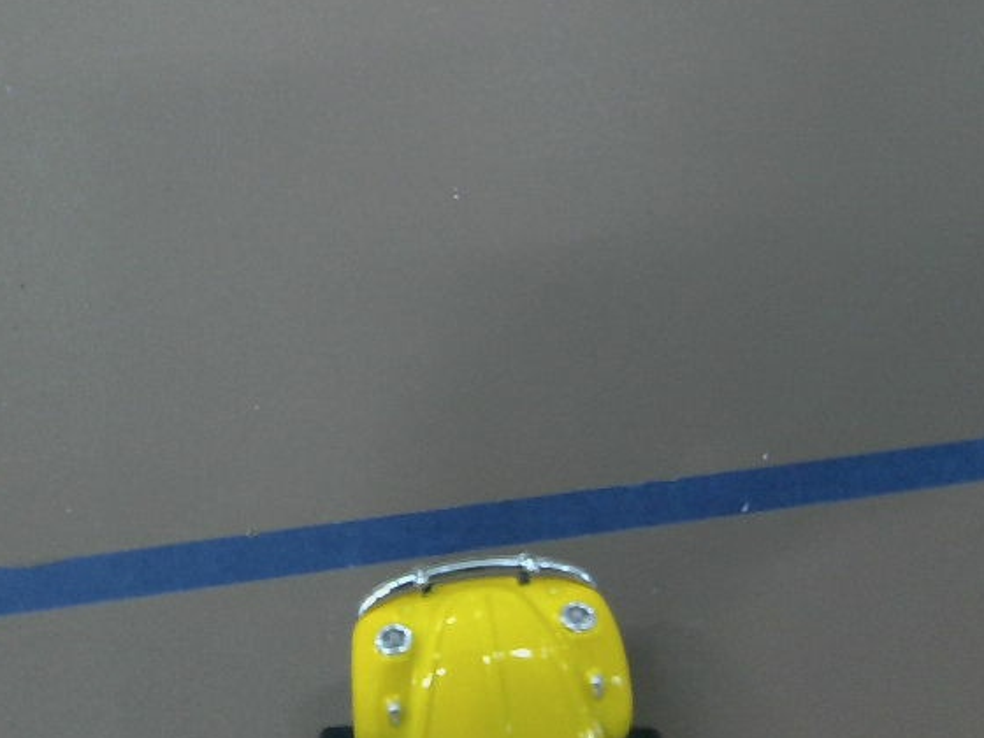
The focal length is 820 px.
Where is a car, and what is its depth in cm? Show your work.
Position in the image: (477, 652)
Edge pixels: (352, 651), (624, 651)
Size in the image = 624 - 352 = 272 px
True size ~ 4.7 cm
Distance = focal length * true size / size in the image = 820 * 4.7 / 272 = 14.2 cm
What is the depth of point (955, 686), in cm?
18.8
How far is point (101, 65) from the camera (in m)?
0.20
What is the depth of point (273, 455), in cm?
18.7
